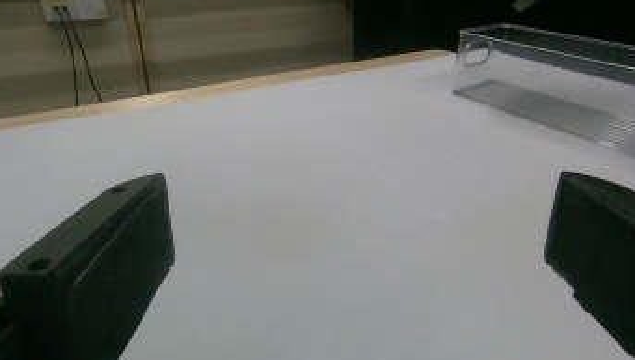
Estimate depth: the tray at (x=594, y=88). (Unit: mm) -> 364 mm
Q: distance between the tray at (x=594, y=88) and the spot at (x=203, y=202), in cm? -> 35.7 cm
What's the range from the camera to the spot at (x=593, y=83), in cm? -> 36.4 cm
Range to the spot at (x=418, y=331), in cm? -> 19.2 cm
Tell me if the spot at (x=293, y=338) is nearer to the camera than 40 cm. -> Yes
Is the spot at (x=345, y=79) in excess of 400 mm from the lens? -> Yes
